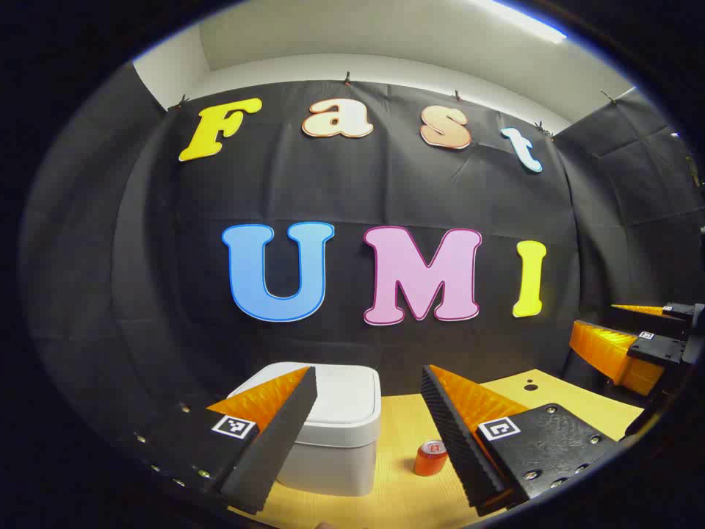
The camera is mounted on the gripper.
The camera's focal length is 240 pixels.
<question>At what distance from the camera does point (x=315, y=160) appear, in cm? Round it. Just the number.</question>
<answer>65</answer>
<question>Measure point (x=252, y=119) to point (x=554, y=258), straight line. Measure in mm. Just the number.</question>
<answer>1265</answer>
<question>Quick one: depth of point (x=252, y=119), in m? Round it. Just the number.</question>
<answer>0.66</answer>
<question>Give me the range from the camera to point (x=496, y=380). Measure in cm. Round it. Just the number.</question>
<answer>66</answer>
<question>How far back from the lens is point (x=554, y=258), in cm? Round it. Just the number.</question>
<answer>63</answer>
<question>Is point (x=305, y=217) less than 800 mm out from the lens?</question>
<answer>yes</answer>
